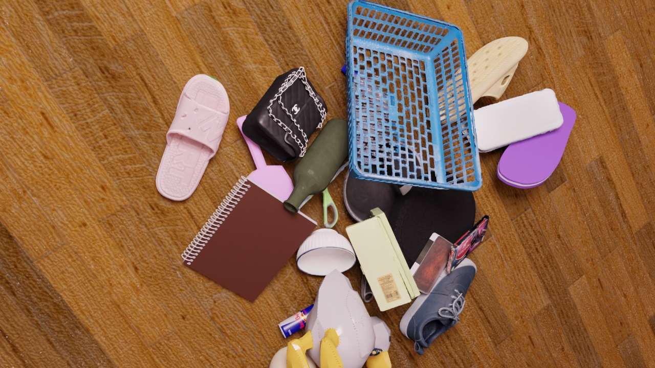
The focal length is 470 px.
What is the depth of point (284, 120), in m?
0.807
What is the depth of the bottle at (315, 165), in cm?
89.3
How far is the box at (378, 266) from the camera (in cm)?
93.8
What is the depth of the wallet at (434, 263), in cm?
100.7
